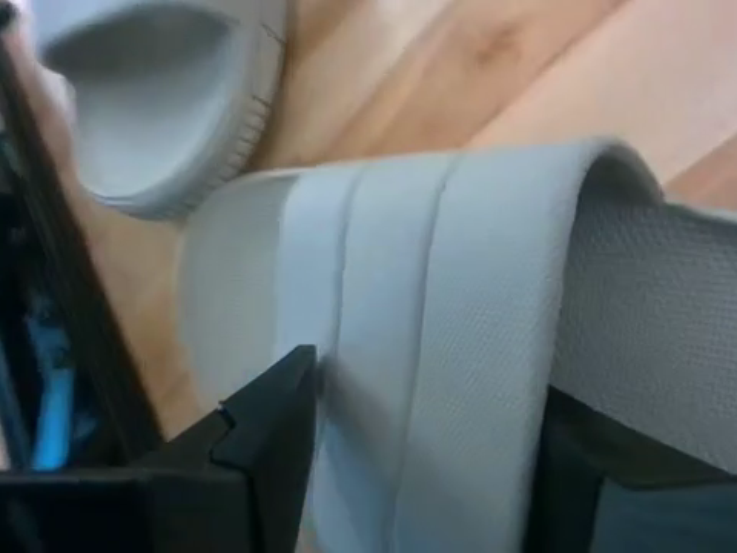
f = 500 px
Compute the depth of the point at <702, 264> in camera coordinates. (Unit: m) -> The depth is 0.115 m.
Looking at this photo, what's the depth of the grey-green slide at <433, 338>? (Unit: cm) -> Roughly 8.3 cm from the viewpoint.
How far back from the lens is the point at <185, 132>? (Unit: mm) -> 162 mm, roughly.
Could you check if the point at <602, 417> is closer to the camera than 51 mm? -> no
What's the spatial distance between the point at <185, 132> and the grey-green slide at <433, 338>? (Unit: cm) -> 12.1 cm
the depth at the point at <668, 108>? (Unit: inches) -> 5.2 in or so.
